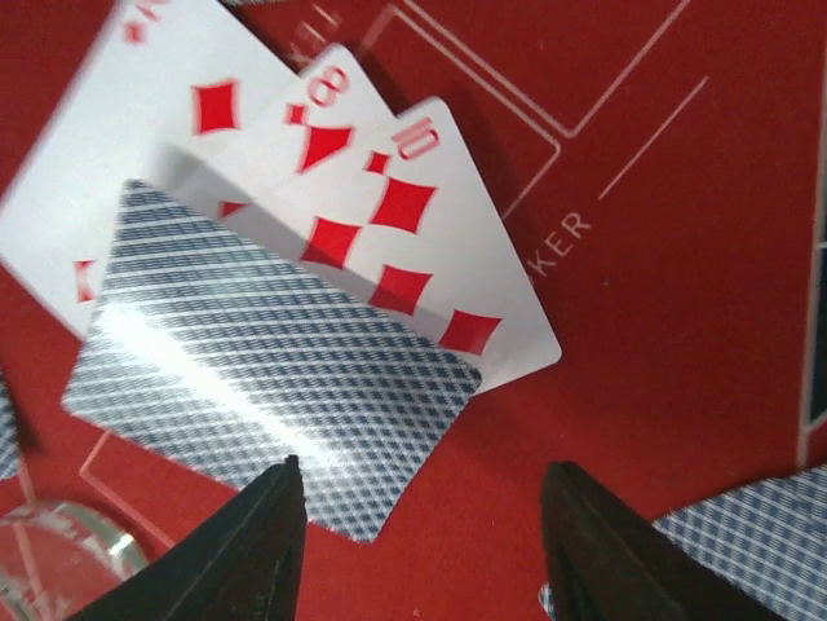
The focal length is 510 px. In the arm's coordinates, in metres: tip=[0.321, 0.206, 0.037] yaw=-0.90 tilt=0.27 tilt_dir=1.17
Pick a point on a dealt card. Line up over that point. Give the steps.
Dealt card: pixel (331, 109)
Where the gripper would land: (434, 435)
Gap right in the image ≈ -0.021 m
Gap up in the image ≈ 0.072 m
Image right, in the arm's axes = (cos(yaw), sin(yaw)) = (cos(-0.90), sin(-0.90)) = (0.622, -0.783)
Image up, in the arm's axes = (-sin(yaw), cos(yaw)) = (0.783, 0.622)
Move = gap right × image right + gap up × image up = -0.021 × (0.622, -0.783) + 0.072 × (0.783, 0.622) = (0.043, 0.061) m
Goal = tip + move = (0.321, 0.206) + (0.043, 0.061) = (0.364, 0.267) m
Distance to move = √(0.043² + 0.061²) = 0.075 m
Lined up before the move (within 0.02 m)? 0.075 ≥ 0.02, so no
